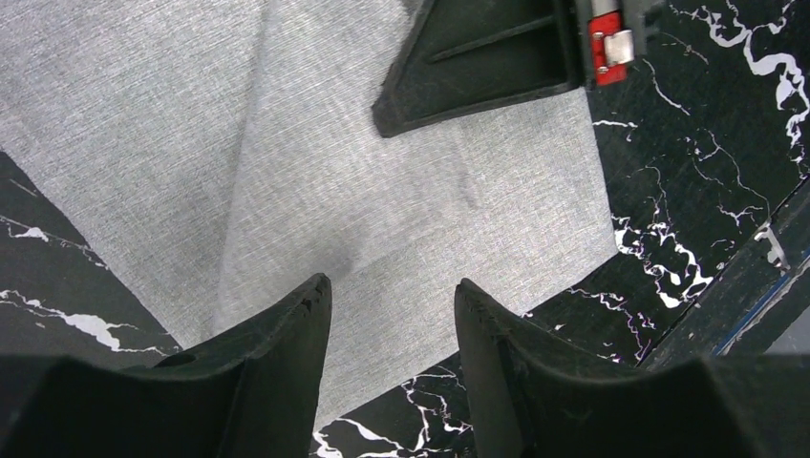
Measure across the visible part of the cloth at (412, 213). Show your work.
Real span ≈ 27.6 cm
Opposite edges: (66, 213), (608, 213)
Apparent span = 608 − 66 = 542 px
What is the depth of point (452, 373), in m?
0.278
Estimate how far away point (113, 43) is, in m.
0.160
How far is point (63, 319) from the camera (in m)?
0.196
